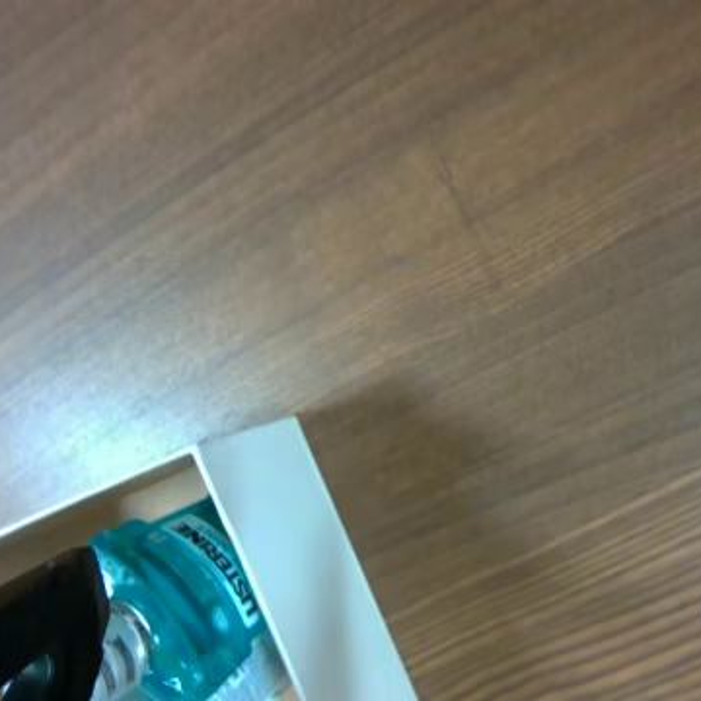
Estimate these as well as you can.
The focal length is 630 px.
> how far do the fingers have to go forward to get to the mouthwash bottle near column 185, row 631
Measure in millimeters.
95 mm
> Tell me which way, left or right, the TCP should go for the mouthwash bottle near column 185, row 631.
left
